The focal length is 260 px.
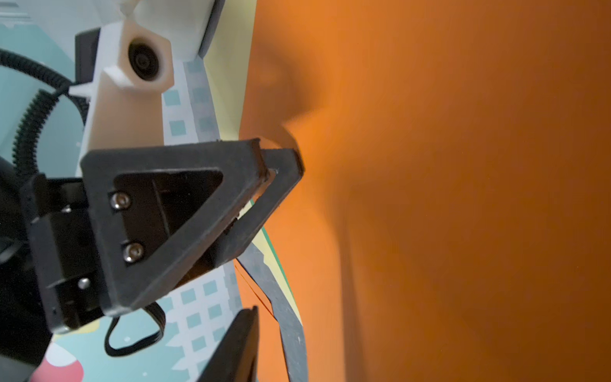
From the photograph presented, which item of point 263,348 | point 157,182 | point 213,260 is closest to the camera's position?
point 157,182

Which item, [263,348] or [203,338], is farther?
[203,338]

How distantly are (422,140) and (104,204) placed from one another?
12.7 centimetres

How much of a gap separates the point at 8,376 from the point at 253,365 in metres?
0.192

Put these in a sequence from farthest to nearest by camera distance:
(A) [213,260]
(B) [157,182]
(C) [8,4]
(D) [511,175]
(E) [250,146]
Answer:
(C) [8,4] > (A) [213,260] > (B) [157,182] > (E) [250,146] > (D) [511,175]

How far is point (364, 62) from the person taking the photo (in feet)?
0.250

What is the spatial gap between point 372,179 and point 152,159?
0.094 meters

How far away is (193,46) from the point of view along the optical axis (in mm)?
282

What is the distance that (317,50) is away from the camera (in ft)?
0.305

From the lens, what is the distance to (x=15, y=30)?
0.412 meters

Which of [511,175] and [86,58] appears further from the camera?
[86,58]

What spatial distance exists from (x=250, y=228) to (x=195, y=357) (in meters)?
0.650

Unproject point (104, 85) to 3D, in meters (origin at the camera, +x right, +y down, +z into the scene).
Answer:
(-0.112, -0.055, 0.137)

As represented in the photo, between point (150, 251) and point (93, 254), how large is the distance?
0.025 meters

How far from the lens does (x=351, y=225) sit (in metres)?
0.102

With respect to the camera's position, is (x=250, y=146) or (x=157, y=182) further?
(x=157, y=182)

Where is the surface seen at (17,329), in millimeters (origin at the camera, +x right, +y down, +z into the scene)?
(-182, 82, 159)

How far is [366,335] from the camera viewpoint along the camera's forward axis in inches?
4.40

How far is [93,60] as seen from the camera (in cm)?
14.2

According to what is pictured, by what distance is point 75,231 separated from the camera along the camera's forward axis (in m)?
0.111

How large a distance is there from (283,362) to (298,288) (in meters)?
0.127

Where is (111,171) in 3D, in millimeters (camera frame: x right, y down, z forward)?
(-87, -8, 112)

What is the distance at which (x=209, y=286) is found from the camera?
0.630 metres
